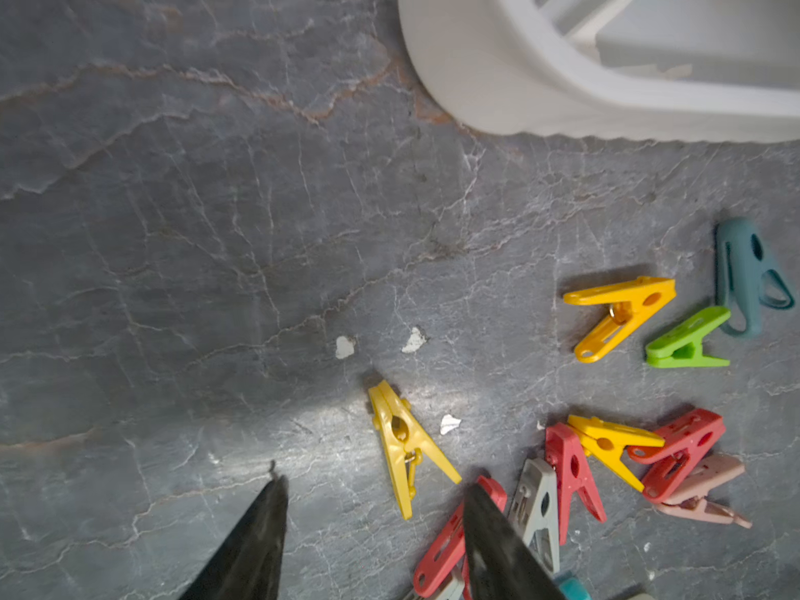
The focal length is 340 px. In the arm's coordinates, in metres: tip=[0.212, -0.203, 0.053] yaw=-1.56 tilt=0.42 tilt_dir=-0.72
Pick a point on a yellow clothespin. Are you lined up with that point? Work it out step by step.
Yellow clothespin: pixel (403, 445)
Spot straight below the gripper: (338, 416)
Gap right in the image: about 0.024 m
Gap up in the image: about -0.008 m
Image right, in the arm's axes = (cos(yaw), sin(yaw)) = (cos(-1.56), sin(-1.56)) = (0.011, -1.000)
Image up, in the arm's axes = (-sin(yaw), cos(yaw)) = (1.000, 0.011)
Move = gap right * image right + gap up * image up = 0.024 * (0.011, -1.000) + (-0.008) * (1.000, 0.011) = (-0.008, -0.024) m
Goal = tip + move = (0.212, -0.203) + (-0.008, -0.024) = (0.204, -0.227) m
Distance to move = sqrt((-0.008)^2 + (-0.024)^2) = 0.025 m
Lined up (within 0.02 m)? 0.025 >= 0.02, so no
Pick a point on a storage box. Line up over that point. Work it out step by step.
Storage box: pixel (509, 91)
Spot straight below the gripper: (338, 416)
Gap right in the image: about 0.041 m
Gap up in the image: about 0.104 m
Image right, in the arm's axes = (cos(yaw), sin(yaw)) = (cos(-1.56), sin(-1.56)) = (0.011, -1.000)
Image up, in the arm's axes = (-sin(yaw), cos(yaw)) = (1.000, 0.011)
Move = gap right * image right + gap up * image up = 0.041 * (0.011, -1.000) + 0.104 * (1.000, 0.011) = (0.104, -0.040) m
Goal = tip + move = (0.212, -0.203) + (0.104, -0.040) = (0.316, -0.243) m
Distance to move = sqrt(0.104^2 + (-0.040)^2) = 0.111 m
Lined up already (within 0.02 m)? 0.111 >= 0.02, so no
